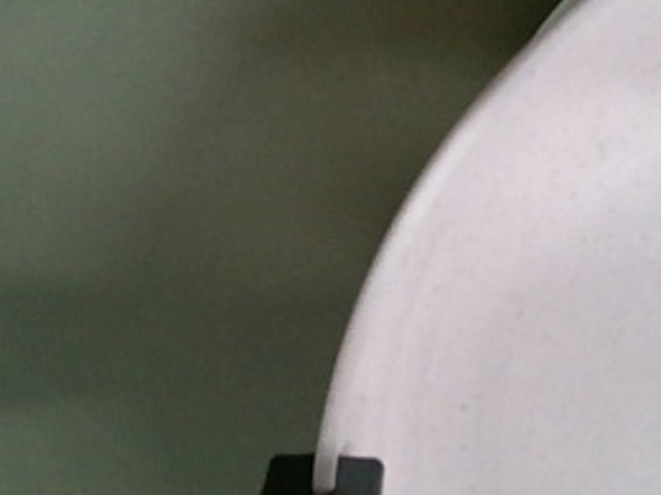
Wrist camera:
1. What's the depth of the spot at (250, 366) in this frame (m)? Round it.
0.23
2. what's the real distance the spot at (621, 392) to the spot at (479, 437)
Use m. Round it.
0.03
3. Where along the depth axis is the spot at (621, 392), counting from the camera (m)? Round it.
0.19
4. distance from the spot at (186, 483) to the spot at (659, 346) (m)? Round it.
0.12
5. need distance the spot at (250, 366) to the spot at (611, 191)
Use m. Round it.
0.10
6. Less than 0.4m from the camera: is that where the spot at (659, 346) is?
Yes
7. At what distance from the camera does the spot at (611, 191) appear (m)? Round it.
0.18
